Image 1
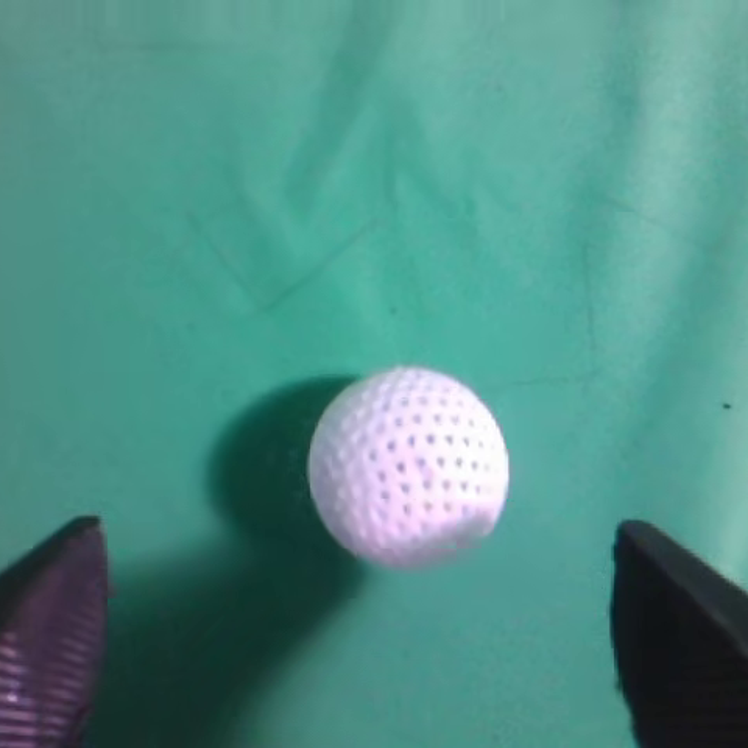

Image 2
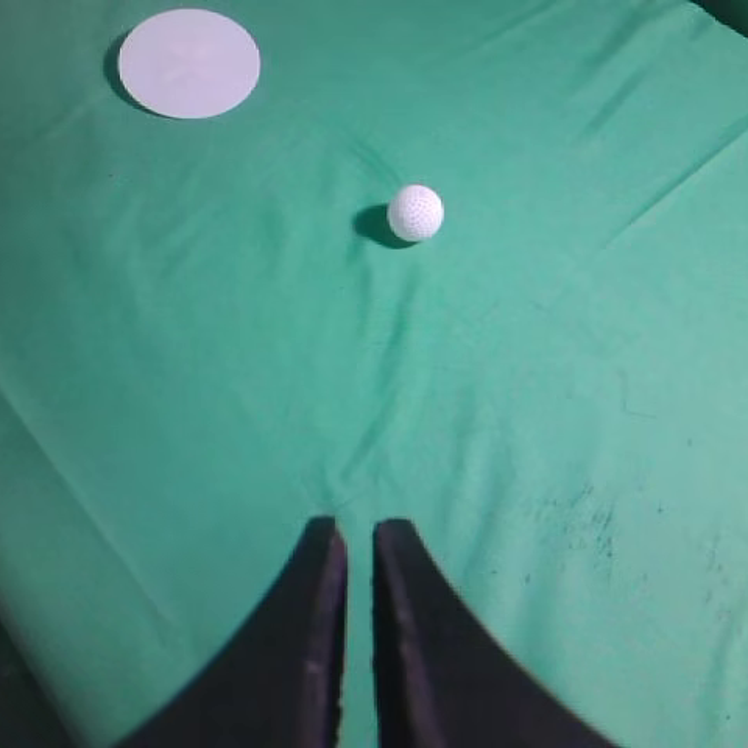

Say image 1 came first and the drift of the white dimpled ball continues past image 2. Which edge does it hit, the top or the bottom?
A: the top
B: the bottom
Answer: A
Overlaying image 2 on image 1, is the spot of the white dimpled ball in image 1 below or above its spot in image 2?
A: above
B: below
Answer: B
